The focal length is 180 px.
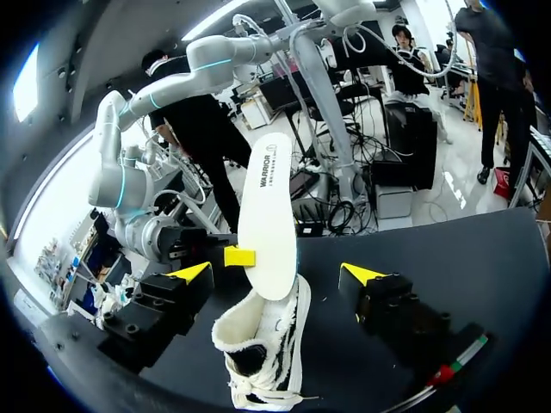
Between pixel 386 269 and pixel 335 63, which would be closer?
pixel 386 269

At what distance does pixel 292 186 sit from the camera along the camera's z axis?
1.19 metres

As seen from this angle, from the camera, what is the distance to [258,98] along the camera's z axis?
3502mm

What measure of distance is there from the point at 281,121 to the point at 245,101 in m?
0.97

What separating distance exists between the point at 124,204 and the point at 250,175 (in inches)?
11.19

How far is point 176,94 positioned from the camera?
1.333 ft

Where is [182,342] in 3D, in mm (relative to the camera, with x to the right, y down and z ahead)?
(-205, 304, 267)

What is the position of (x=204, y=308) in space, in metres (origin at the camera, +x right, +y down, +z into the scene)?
(-0.155, 0.227, 0.319)

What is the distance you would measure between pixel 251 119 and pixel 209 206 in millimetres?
2835

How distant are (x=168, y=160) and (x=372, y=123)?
257.3cm

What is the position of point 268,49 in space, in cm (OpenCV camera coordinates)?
(-3.9, -66.0, 58.0)

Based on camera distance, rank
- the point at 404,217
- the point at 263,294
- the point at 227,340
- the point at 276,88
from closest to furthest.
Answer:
the point at 227,340, the point at 263,294, the point at 404,217, the point at 276,88

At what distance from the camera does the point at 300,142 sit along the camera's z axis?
56.33 inches

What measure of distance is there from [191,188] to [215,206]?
0.35m

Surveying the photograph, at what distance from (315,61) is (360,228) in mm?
953

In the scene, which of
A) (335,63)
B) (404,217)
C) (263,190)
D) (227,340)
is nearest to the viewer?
(227,340)

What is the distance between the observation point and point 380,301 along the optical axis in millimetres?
66

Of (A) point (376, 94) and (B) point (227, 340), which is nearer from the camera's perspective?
(B) point (227, 340)

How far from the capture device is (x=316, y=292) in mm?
265

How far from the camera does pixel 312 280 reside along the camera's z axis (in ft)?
0.93

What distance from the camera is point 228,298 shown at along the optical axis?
0.32m

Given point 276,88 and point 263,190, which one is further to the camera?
point 276,88

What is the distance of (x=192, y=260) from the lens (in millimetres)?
246
